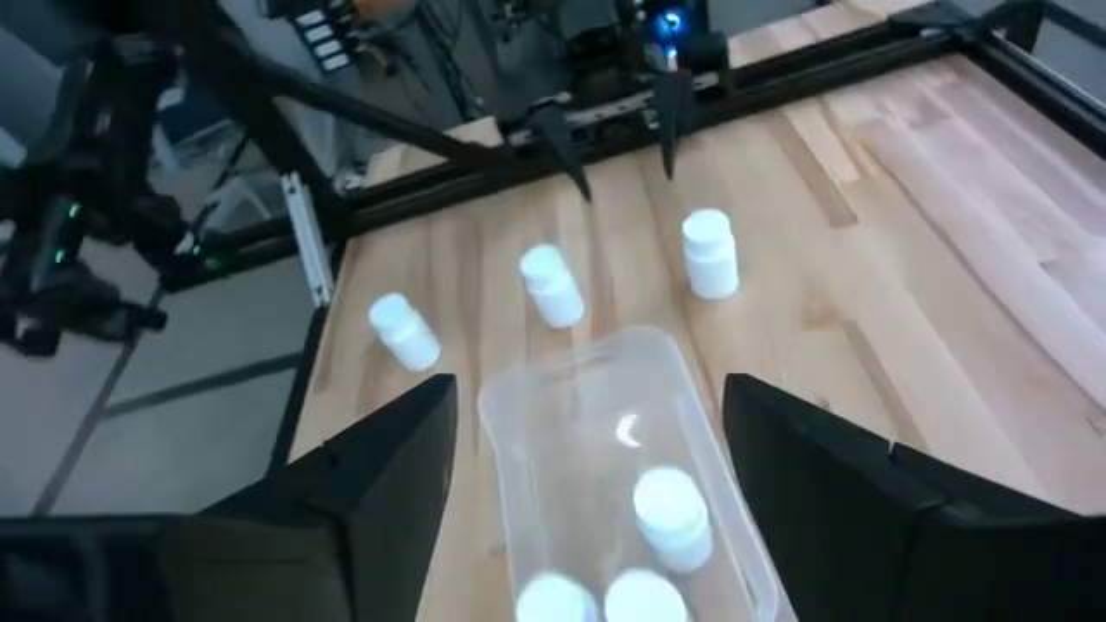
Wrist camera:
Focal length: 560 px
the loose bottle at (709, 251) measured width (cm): 4.0
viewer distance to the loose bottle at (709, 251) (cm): 43.4
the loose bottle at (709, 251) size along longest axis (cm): 7.7
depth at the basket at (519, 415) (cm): 45.4
